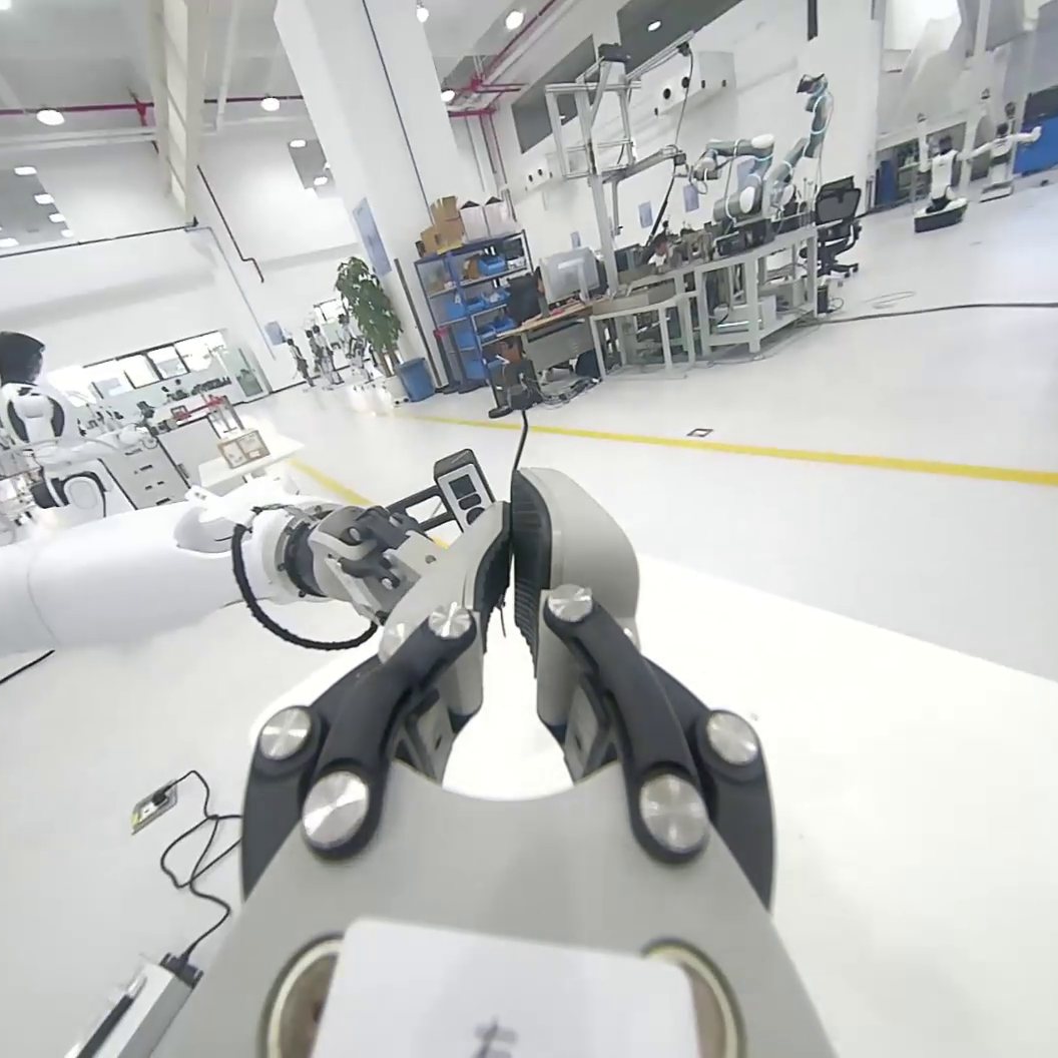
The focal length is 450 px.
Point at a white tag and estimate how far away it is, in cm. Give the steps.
Position in the image: (408, 990)
Opposite edges: (331, 988), (689, 988)
Apparent size = 689 - 331 = 358 px
Physical size ≈ 3.7 cm
Distance = focal length × physical size / apparent size = 450 × 3.7 / 358 = 4.7 cm
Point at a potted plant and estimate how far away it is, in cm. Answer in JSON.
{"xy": [359, 288], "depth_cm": 456.9}
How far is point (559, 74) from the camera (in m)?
5.835
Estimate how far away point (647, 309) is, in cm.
362.9
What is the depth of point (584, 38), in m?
5.524
